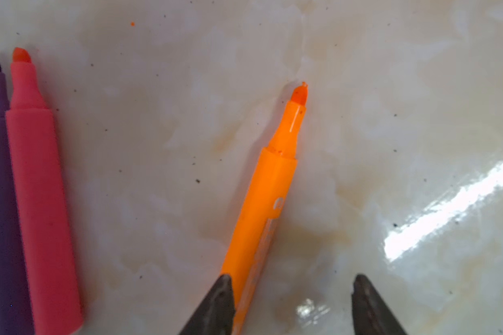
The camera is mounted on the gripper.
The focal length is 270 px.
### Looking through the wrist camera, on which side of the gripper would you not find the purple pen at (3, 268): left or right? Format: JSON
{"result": "right"}

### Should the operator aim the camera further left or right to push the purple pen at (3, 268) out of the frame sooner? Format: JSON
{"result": "right"}

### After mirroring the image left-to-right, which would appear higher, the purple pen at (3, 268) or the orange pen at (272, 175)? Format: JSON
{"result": "the orange pen"}

